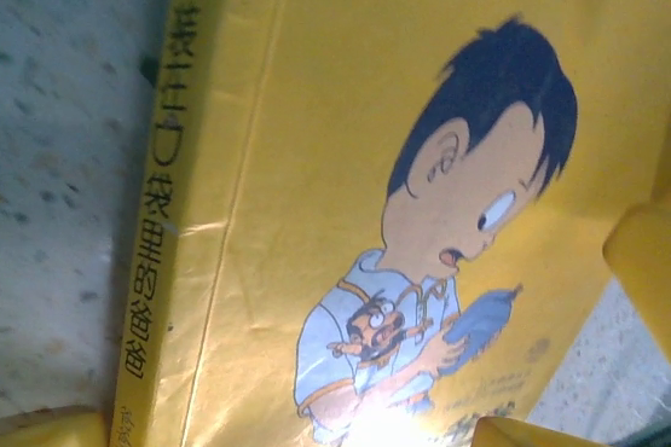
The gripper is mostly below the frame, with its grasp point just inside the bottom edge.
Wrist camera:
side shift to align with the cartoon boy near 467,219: Right 3.7 cm.
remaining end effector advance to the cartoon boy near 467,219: 2.7 cm.
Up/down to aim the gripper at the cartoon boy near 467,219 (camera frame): Up.
